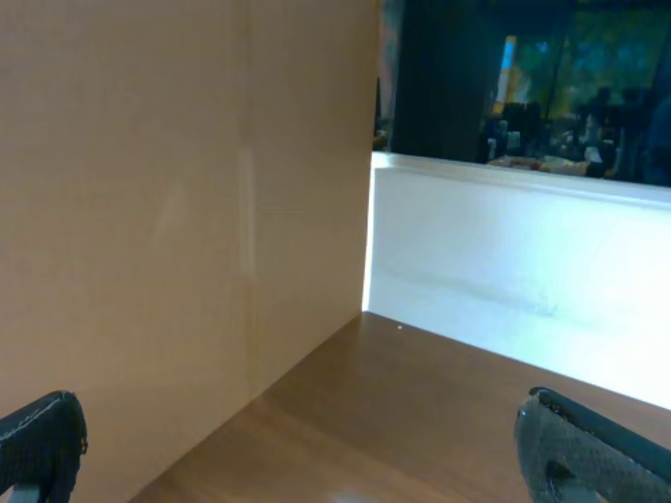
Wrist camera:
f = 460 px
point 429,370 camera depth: 36.3 in
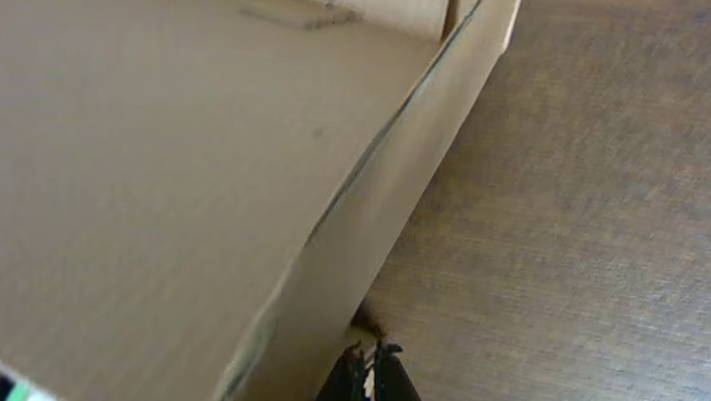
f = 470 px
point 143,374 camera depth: 2.9 in
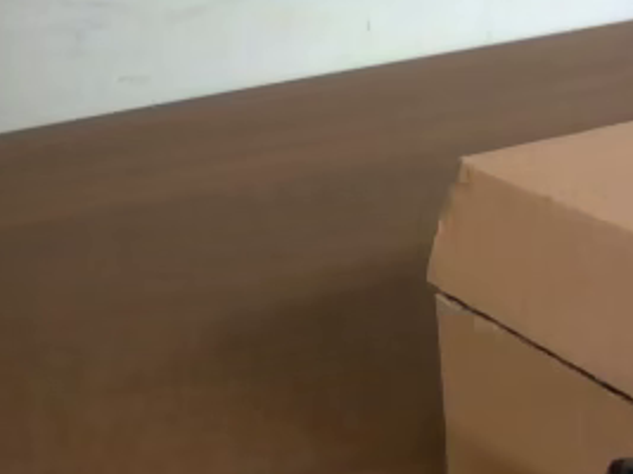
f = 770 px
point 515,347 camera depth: 8.9 in
